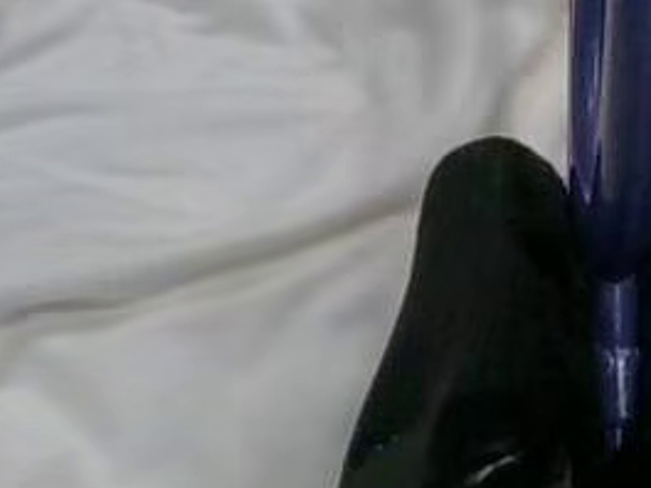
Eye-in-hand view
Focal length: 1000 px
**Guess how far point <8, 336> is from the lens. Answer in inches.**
8.4 inches

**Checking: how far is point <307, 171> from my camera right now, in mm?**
245 millimetres

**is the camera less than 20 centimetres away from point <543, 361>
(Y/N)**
Y

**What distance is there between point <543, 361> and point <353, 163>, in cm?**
18.4 centimetres

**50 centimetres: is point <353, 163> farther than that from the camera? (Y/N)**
N

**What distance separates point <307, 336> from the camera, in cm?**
21.1 centimetres

